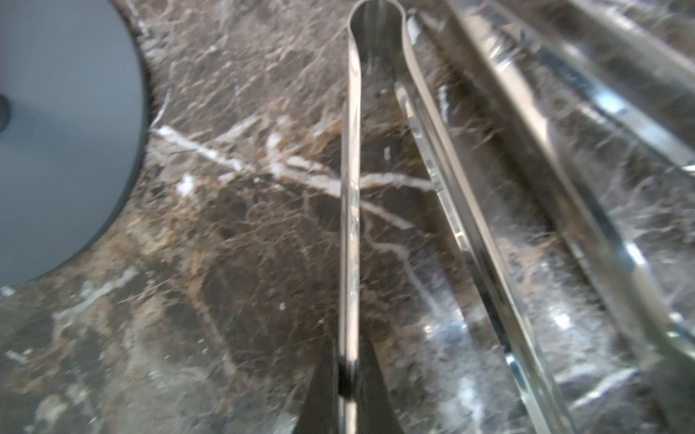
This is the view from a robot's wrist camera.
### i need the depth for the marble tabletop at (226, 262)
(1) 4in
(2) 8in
1

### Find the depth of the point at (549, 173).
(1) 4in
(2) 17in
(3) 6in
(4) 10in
1

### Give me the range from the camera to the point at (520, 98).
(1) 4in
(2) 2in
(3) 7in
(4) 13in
1

